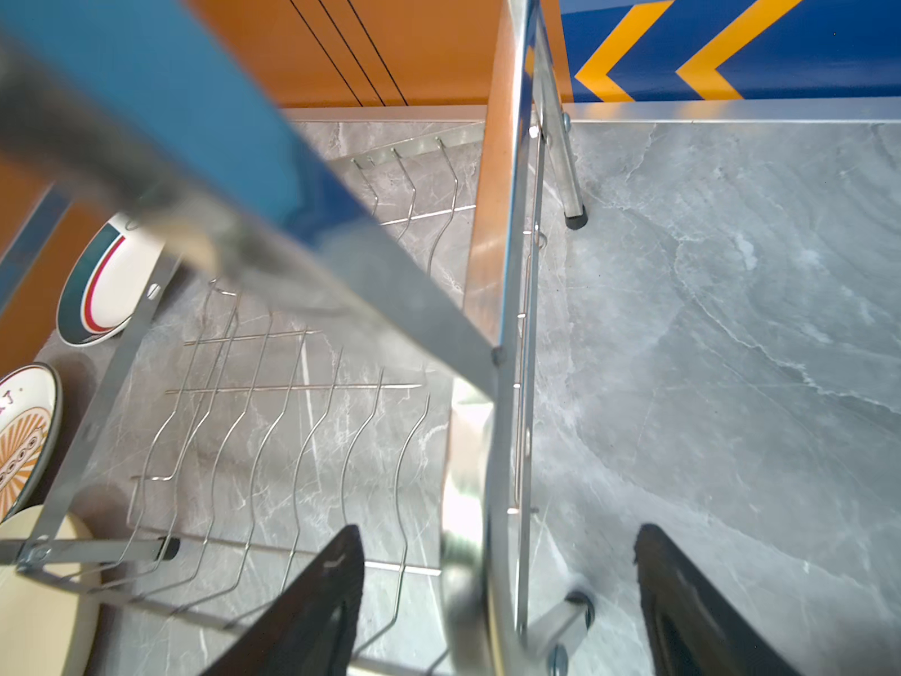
1. How much more must the gripper move forward for its fingers to be level with the yellow plate at column 48, row 641 (inches)? Tell me briefly.
Roughly 4.1 inches ahead of the tips.
2. Give me the side offset to the yellow plate at column 48, row 641, measured from the fingertips. Answer in inches. Tell me briefly.
For the yellow plate at column 48, row 641: 13.8 inches left.
3. quick one: wrist camera frame, up or down for the fingers to point at the yellow plate at column 48, row 641
Tell me briefly.
Down in the wrist-cam view.
